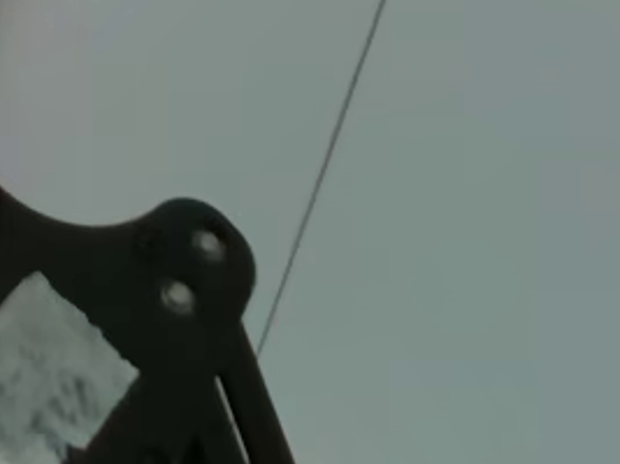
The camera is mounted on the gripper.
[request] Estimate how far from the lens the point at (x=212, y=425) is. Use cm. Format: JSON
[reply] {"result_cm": 16.2}
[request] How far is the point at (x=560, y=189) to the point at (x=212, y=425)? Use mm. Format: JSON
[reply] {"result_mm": 314}
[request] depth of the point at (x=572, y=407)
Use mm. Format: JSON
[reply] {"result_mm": 447}
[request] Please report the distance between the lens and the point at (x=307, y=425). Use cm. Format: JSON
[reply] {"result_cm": 56.9}
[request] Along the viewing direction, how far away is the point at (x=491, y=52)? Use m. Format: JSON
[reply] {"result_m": 0.494}
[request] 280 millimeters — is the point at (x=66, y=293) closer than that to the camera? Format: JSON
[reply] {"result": true}
